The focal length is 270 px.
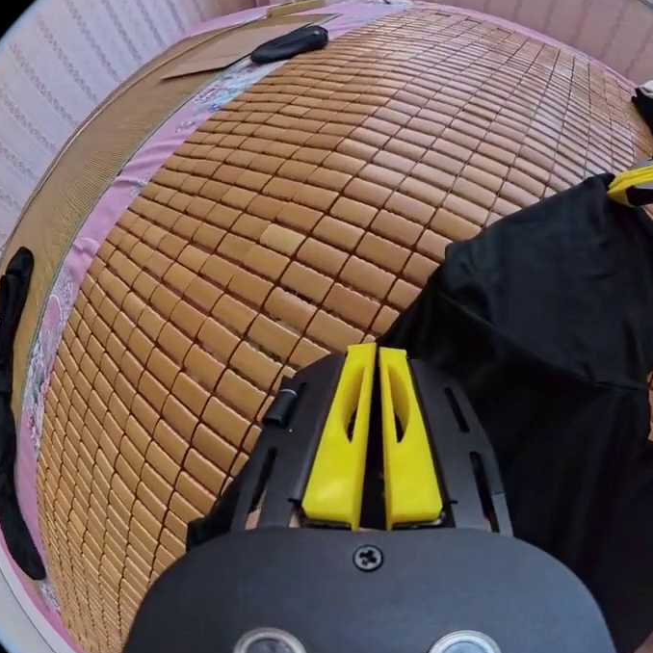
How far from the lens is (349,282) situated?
0.732 ft

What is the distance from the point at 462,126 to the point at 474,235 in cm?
16.5

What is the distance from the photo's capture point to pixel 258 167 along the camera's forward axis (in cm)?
28.8

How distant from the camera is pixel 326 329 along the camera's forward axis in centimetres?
21.7

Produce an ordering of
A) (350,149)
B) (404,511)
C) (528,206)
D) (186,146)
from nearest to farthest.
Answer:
(404,511) < (528,206) < (350,149) < (186,146)

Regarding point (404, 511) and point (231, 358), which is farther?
point (231, 358)

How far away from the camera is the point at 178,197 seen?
310mm

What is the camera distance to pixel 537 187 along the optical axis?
211mm

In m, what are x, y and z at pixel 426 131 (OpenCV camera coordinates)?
(0.105, -0.232, 0.257)

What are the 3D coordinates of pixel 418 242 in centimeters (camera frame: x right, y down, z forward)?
(7.7, -7.4, 21.9)

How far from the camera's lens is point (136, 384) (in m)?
0.250

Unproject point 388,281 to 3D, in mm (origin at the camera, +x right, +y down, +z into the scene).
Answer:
(50, -37, 216)

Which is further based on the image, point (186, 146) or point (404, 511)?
point (186, 146)

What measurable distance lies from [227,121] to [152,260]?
244mm

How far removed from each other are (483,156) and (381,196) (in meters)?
0.135

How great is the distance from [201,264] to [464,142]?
1.038ft

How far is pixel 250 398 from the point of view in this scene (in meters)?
0.216

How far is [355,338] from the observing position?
0.689ft

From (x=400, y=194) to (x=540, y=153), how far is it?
20.1 cm

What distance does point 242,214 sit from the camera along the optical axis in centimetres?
27.3

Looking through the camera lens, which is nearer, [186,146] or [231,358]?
[231,358]

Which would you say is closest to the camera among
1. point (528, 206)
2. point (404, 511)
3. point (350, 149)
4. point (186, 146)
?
point (404, 511)

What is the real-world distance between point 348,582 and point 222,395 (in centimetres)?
20.6
